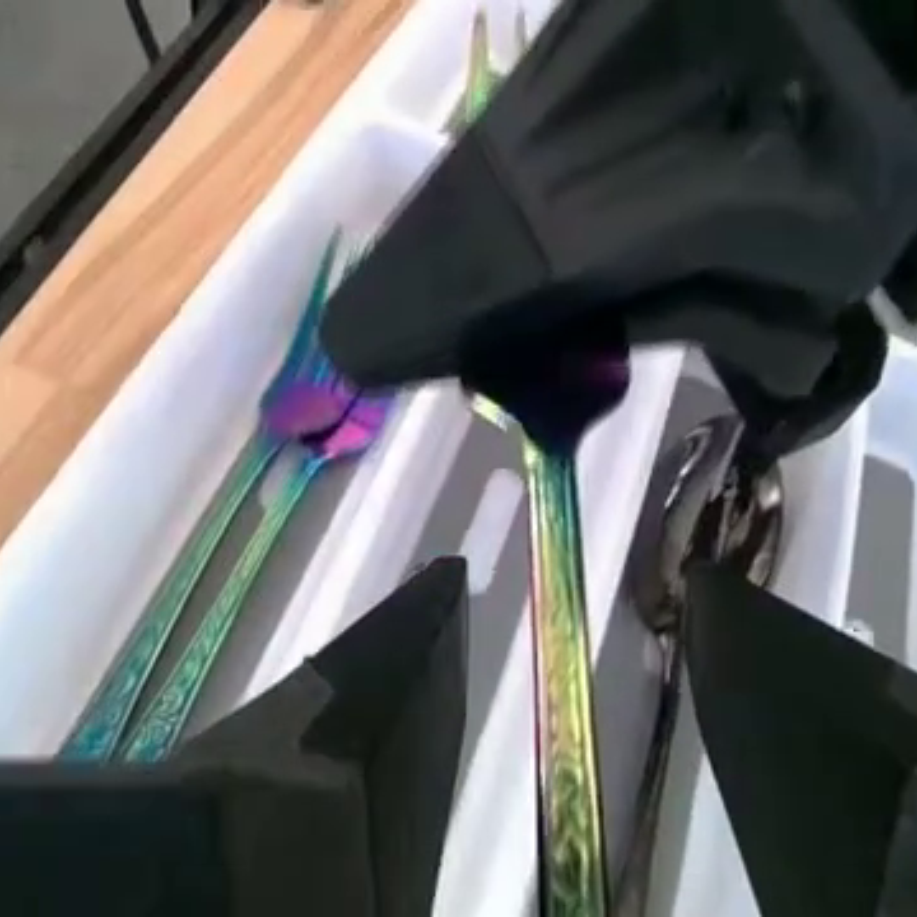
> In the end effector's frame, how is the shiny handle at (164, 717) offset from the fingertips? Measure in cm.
8.6 centimeters left / 6.3 centimeters down / 5.6 centimeters forward
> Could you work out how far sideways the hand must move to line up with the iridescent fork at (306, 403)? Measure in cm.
6.5 centimeters left
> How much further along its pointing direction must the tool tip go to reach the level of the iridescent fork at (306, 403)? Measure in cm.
About 12.4 centimeters
